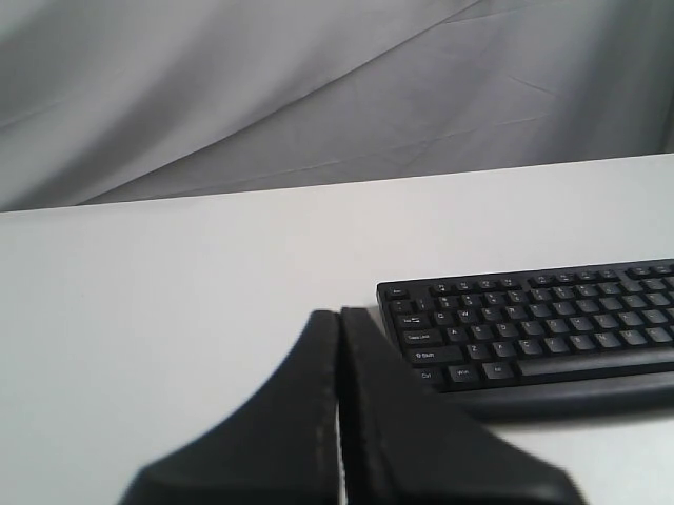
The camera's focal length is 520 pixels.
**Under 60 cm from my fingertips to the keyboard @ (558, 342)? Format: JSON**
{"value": true}

